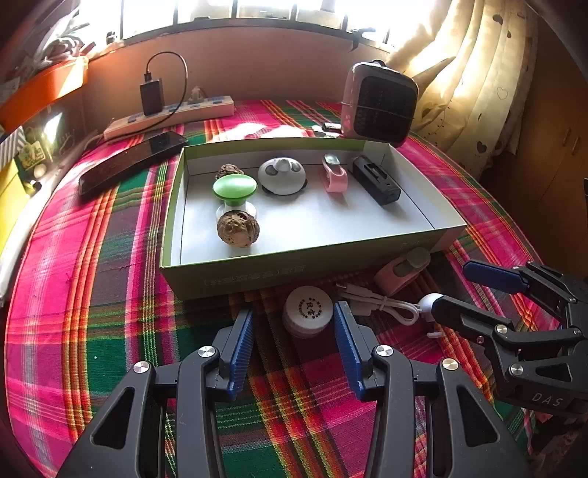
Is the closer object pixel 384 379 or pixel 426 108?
pixel 384 379

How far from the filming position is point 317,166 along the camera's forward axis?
24.6cm

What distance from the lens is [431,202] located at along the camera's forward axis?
20.4 cm

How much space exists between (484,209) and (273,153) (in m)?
0.340

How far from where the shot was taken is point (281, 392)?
0.346 ft

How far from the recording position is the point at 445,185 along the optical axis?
0.287 meters

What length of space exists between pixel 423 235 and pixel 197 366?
0.531 ft

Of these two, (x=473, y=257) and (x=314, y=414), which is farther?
(x=473, y=257)

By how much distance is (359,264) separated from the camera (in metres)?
0.154

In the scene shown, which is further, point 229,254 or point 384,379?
point 229,254

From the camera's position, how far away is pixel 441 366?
0.063 meters

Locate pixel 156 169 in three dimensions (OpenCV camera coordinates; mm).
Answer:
(-162, -95, 220)

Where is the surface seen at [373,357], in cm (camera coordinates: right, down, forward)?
(3.0, 4.0, 7.4)

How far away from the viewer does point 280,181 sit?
19.8 centimetres

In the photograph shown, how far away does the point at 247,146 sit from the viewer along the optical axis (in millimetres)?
208

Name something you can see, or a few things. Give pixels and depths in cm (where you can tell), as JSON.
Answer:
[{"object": "power strip", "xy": [196, 111], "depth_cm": 31.8}, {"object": "round white container", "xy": [308, 311], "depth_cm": 11.8}, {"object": "plaid cloth", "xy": [92, 294]}, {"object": "grey-white domed gadget", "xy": [282, 175], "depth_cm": 19.8}, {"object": "phone", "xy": [132, 162], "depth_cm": 21.1}, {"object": "small heater", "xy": [379, 103], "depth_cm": 26.2}]

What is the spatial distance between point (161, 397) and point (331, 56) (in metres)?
0.665

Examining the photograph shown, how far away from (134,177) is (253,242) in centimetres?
18.6
